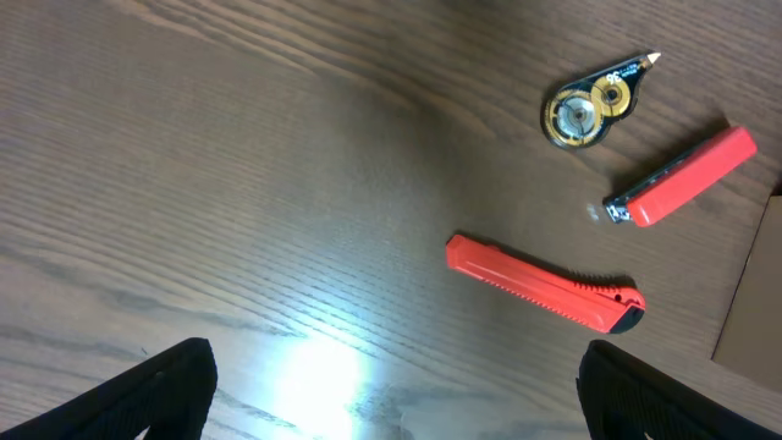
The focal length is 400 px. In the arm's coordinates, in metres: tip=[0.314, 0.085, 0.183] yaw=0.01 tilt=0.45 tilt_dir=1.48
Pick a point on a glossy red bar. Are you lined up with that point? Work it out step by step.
Glossy red bar: at (728, 148)
Spot straight below the gripper: (379, 264)
Error right in the image ≈ 0.232 m
Error up in the image ≈ 0.082 m
Image right, in the arm's axes = (cos(yaw), sin(yaw)) = (cos(0.01), sin(0.01)) = (1.000, 0.010)
Image up, in the arm's axes = (-sin(yaw), cos(yaw)) = (-0.010, 1.000)
Move = error right × image right + error up × image up = 0.232 × (1.000, 0.010) + 0.082 × (-0.010, 1.000) = (0.231, 0.084) m
Goal = tip + move = (0.314, 0.085) + (0.231, 0.084) = (0.545, 0.169) m
Distance to move = √(0.231² + 0.084²) = 0.246 m
Lined up (within 0.02 m)? 0.246 ≥ 0.02, so no
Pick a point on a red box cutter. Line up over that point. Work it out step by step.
Red box cutter: at (606, 307)
Spot straight below the gripper: (379, 264)
Error right in the image ≈ 0.162 m
Error up in the image ≈ -0.029 m
Image right, in the arm's axes = (cos(yaw), sin(yaw)) = (cos(0.01), sin(0.01)) = (1.000, 0.010)
Image up, in the arm's axes = (-sin(yaw), cos(yaw)) = (-0.010, 1.000)
Move = error right × image right + error up × image up = 0.162 × (1.000, 0.010) + (-0.029) × (-0.010, 1.000) = (0.162, -0.027) m
Goal = tip + move = (0.314, 0.085) + (0.162, -0.027) = (0.476, 0.058) m
Distance to move = √(0.162² + (-0.027)²) = 0.164 m
Lined up before moving (within 0.02 m)? 0.164 ≥ 0.02, so no
